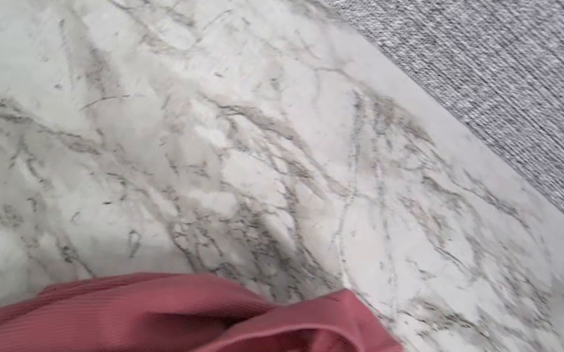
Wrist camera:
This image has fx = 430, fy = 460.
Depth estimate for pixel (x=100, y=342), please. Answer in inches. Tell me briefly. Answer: Pixel (x=100, y=342) appears at a camera distance of 7.3 in.
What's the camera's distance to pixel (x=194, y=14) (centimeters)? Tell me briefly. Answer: The distance between the lens and pixel (x=194, y=14) is 35.9 cm.
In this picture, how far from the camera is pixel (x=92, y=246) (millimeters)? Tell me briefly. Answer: Looking through the camera, pixel (x=92, y=246) is about 231 mm away.
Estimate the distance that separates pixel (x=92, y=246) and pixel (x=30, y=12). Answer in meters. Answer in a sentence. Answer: A string stretched from pixel (x=92, y=246) to pixel (x=30, y=12) would measure 0.159 m.
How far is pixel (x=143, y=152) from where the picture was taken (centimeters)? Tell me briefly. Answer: From the lens, pixel (x=143, y=152) is about 27.7 cm away.
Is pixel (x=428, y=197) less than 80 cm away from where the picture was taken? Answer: Yes.
